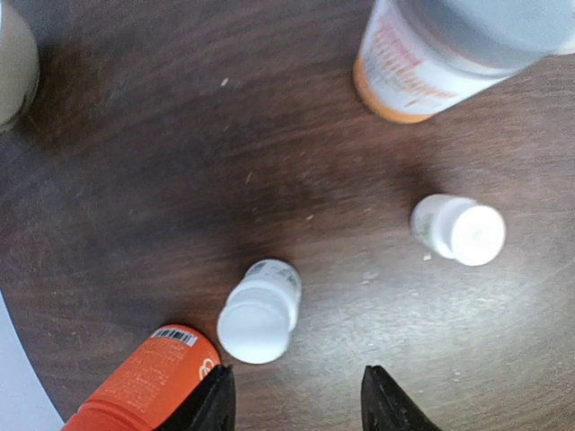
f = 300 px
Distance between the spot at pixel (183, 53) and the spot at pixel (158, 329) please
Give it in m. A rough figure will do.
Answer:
Close to 0.17 m.
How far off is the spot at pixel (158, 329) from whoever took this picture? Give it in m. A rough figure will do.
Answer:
0.17 m.
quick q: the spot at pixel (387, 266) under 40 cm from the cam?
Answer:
Yes
